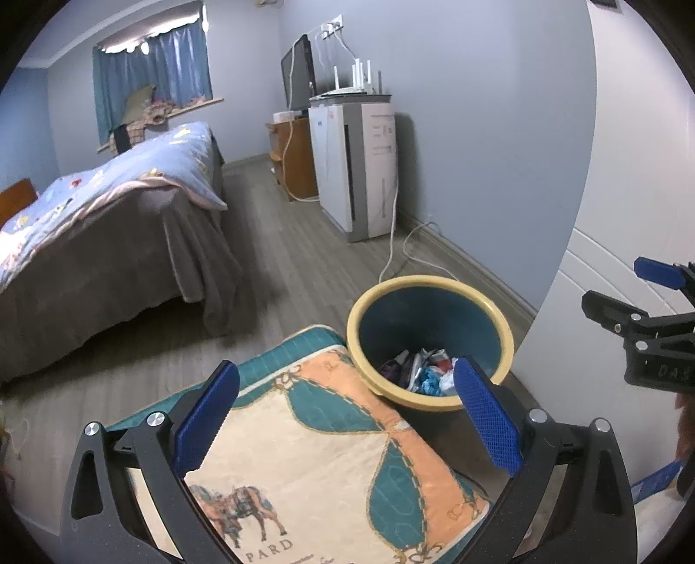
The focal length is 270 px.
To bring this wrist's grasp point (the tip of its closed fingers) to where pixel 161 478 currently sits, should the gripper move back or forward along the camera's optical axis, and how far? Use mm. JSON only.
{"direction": "back", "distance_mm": 90}

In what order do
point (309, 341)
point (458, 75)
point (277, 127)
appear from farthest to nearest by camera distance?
point (277, 127) → point (458, 75) → point (309, 341)

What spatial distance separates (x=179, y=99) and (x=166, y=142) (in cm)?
222.2

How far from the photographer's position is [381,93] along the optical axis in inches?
37.18

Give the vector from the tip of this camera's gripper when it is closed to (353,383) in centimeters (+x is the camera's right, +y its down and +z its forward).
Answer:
(0.7, 9.9, 22.4)

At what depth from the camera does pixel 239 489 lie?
0.242m

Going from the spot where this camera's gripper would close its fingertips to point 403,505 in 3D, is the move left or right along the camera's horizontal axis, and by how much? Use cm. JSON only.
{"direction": "right", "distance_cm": 6.1}

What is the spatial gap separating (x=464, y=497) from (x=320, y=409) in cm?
21.8

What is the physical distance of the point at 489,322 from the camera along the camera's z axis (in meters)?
0.412

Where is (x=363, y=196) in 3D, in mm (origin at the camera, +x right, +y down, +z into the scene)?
(60, -356, 1006)

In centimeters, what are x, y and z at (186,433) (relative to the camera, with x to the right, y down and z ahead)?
(-5.0, 4.5, 6.2)

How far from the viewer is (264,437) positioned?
11.85 inches

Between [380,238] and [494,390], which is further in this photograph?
[380,238]

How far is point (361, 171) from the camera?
94.0cm

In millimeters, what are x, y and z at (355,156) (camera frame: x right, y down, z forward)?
(26, -476, 893)

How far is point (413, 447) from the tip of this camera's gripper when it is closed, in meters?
0.227

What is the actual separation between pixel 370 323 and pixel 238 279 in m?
0.594

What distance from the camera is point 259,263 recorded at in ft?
3.442

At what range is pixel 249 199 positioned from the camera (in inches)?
66.34

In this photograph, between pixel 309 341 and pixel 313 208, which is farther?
pixel 313 208

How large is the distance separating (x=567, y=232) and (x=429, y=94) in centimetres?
62.5

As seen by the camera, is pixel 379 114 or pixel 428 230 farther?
pixel 428 230

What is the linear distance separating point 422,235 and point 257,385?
2.979 feet

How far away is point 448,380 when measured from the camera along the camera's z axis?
18.84 inches

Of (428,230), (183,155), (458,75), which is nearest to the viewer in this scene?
(458,75)

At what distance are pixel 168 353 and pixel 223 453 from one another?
583 mm

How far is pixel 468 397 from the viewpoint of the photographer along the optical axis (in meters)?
0.095
